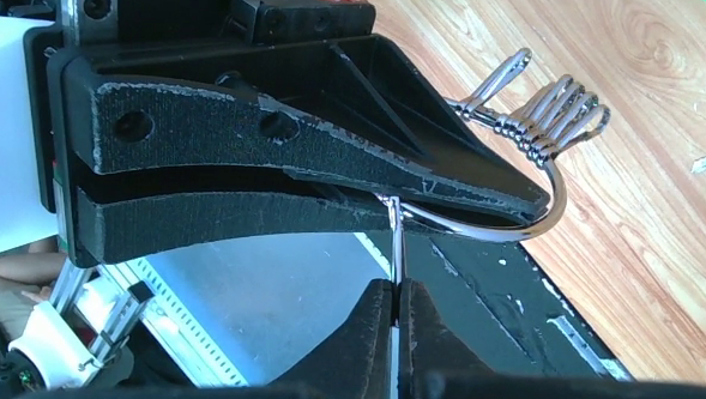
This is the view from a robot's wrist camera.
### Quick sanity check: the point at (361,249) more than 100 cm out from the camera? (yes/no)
no

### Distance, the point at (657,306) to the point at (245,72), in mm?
Estimated: 365 mm.

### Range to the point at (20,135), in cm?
12 cm from the camera.

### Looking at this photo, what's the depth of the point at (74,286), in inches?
Its depth is about 34 in.

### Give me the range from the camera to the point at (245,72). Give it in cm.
Close to 14 cm.

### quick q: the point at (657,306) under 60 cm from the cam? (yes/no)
yes

